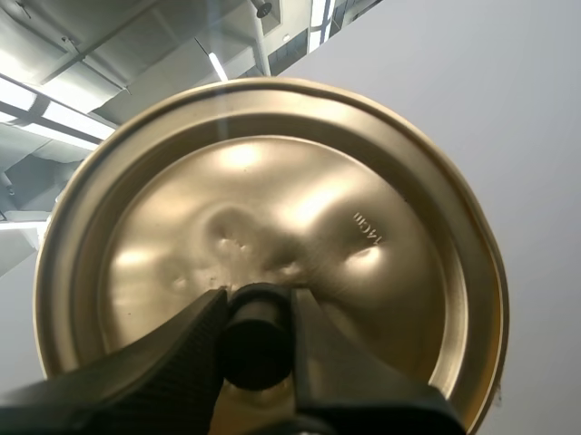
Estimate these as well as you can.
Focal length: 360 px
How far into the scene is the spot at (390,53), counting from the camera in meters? 0.33 m
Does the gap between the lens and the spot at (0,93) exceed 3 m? No
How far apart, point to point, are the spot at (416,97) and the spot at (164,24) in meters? 1.52 m
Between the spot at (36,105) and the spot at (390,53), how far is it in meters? 1.43 m
